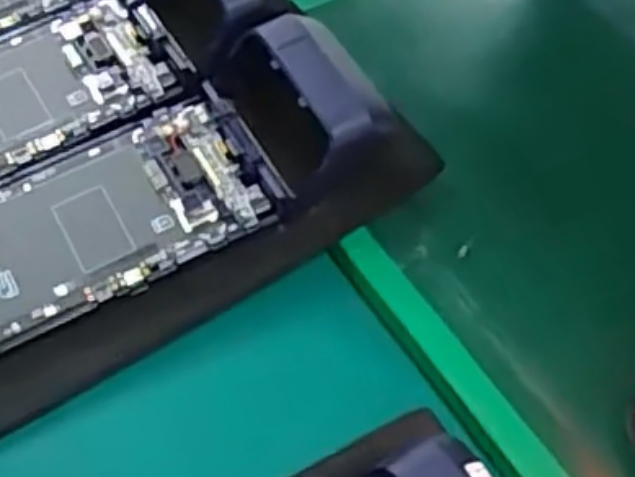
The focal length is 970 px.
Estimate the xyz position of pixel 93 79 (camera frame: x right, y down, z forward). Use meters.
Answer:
(-0.111, -0.079, 0.469)

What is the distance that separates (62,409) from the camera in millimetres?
415

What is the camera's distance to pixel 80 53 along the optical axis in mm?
473

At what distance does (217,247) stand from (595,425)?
0.176 m

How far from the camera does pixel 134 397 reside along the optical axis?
1.401ft

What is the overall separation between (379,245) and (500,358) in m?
0.073

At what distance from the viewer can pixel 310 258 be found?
1.531ft

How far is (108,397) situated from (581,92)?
11.78 inches

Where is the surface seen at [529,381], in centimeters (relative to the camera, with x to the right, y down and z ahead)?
(9.0, 6.1, 43.8)

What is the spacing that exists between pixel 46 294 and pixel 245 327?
0.094 m

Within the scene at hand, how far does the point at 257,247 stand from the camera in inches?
17.38

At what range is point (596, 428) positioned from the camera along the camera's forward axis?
429mm

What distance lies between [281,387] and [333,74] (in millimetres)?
146

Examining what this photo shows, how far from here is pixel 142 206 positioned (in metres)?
0.437

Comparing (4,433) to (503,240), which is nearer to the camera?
(4,433)

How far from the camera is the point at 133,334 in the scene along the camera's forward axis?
421mm

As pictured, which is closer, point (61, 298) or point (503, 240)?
point (61, 298)

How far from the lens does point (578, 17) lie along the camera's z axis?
1.893ft

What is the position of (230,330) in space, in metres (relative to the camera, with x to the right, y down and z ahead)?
(-0.040, 0.042, 0.449)

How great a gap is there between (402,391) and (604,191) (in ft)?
0.467
